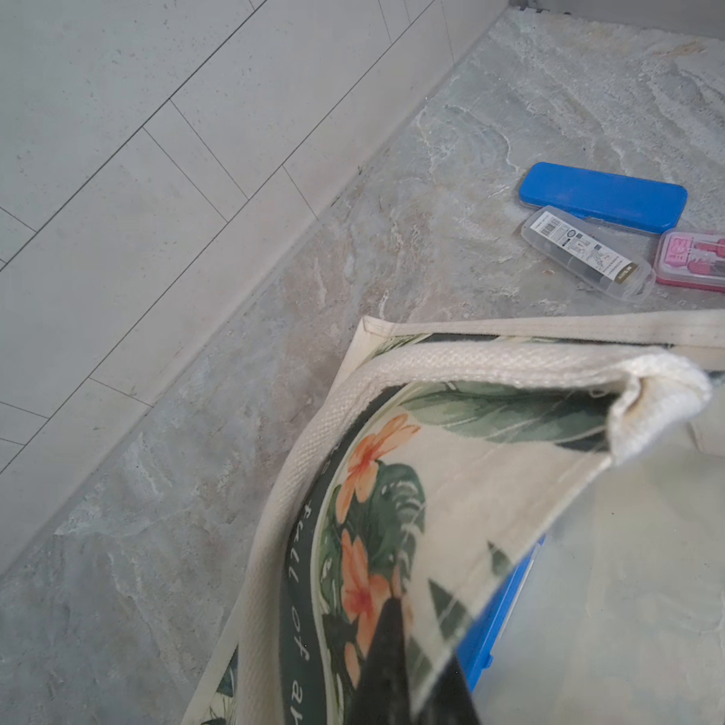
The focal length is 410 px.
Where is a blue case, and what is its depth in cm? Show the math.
Position in the image: (641, 205)
Endpoints: (521, 184), (682, 212)
Apparent span = sqrt((682 - 521)**2 + (212 - 184)**2) = 163 px
Physical span ~ 15.9 cm
Depth = focal length * physical span / apparent span = 410 * 15.9 / 163 = 40.0 cm
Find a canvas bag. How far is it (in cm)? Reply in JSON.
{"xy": [472, 421], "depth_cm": 10.4}
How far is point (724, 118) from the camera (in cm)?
42.1
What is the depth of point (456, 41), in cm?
58.0
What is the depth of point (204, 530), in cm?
42.2
